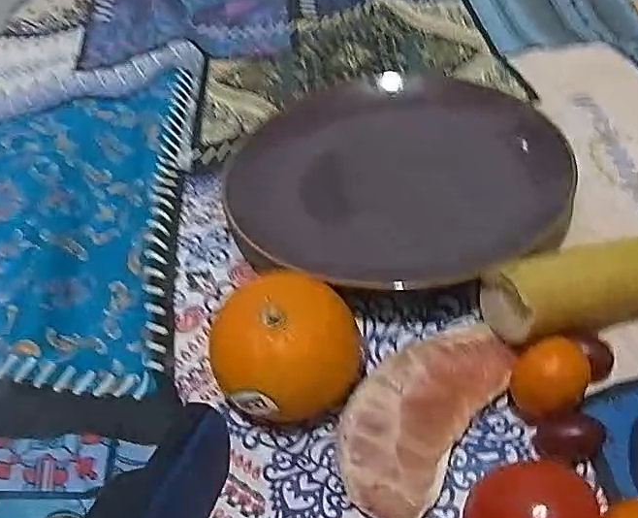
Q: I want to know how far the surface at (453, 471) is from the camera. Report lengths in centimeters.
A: 21.5 cm.
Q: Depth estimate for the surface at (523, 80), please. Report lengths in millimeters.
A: 402 mm.
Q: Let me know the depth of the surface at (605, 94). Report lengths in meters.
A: 0.367 m.
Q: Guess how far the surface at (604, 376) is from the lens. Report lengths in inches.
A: 9.1 in.
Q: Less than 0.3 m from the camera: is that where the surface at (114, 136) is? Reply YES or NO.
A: NO.
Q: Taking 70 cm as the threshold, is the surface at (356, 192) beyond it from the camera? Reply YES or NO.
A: NO.
